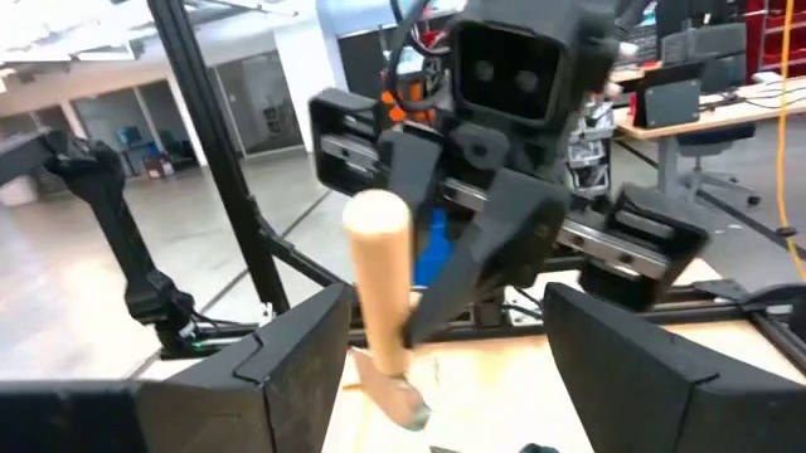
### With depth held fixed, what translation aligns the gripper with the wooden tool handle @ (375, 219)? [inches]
left by 0.7 inches, up by 0.9 inches

